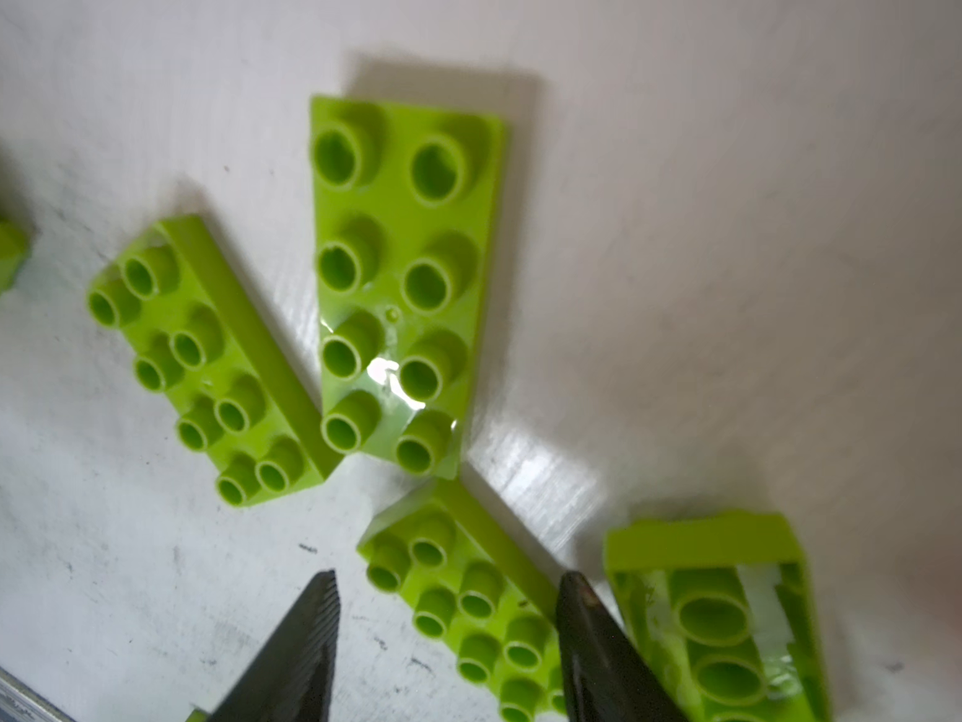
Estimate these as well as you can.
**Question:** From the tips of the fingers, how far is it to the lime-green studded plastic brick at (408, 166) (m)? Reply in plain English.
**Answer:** The gap between the jaw tips and the lime-green studded plastic brick at (408, 166) is about 0.085 meters.

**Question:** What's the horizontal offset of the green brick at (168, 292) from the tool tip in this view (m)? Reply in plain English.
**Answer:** Measured sideways from the fingers, the position of the green brick at (168, 292) is 0.059 meters to the left.

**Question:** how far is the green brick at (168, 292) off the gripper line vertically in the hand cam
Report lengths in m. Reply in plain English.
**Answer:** Aligning the fingers with the green brick at (168, 292), as seen in the wrist camera, takes a vertical move of 0.061 meters up.

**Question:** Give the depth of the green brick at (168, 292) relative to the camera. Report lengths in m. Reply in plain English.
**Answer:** The green brick at (168, 292) appears at a camera distance of 0.087 meters.

